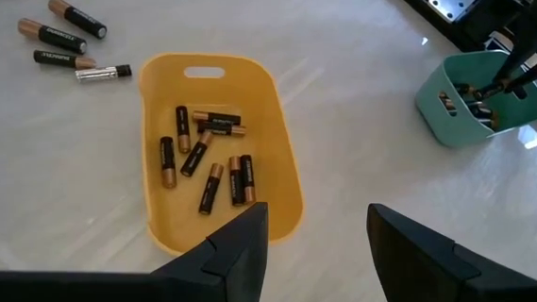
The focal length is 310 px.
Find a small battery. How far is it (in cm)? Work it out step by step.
Pixel: (206, 206)
Edges: (203, 213), (218, 164)
Apparent size = sqrt((218 - 203)**2 + (213 - 164)**2) = 51 px
Actual size ~ 4.3 cm
Depth = focal length * actual size / apparent size = 310 * 4.3 / 51 = 26.1 cm
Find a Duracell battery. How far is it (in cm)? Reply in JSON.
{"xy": [36, 31], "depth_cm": 25.7}
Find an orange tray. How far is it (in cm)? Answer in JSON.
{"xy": [237, 92], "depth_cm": 28.6}
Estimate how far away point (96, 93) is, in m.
0.262
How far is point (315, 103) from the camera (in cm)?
33.7
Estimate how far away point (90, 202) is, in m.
0.226
